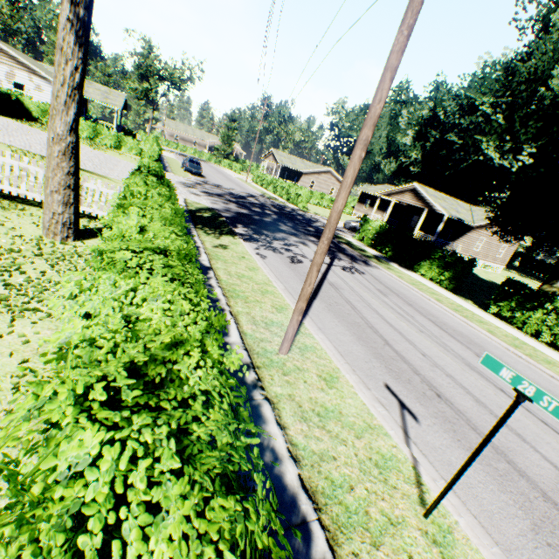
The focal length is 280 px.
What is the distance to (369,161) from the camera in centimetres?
7862

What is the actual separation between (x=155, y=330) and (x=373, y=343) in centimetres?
677

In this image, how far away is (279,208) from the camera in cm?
2839

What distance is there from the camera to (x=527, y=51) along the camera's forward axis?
9.98 m

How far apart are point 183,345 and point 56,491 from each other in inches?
48.3

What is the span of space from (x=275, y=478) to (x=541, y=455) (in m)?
5.82

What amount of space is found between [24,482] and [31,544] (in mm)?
244

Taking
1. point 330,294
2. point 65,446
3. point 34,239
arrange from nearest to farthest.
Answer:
point 65,446 < point 34,239 < point 330,294

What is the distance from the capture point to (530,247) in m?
57.8

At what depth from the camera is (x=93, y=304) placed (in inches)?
101

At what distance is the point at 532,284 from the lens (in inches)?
1463

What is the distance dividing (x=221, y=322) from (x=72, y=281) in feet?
4.82

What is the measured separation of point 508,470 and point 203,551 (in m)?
6.20

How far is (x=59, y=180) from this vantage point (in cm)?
709

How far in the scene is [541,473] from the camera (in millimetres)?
5164

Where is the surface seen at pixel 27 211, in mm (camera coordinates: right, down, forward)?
(-7783, -2091, 8633)

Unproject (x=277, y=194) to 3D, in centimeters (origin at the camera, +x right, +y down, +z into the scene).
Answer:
(-31, -1225, 4022)

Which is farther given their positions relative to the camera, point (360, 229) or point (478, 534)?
point (360, 229)

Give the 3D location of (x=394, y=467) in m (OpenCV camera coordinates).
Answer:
(1.72, 2.81, 4.18)

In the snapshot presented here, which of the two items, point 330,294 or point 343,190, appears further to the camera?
point 330,294

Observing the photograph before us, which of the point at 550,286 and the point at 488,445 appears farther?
the point at 550,286

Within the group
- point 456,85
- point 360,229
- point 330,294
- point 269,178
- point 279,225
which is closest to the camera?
point 330,294

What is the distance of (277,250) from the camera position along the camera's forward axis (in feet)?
45.0
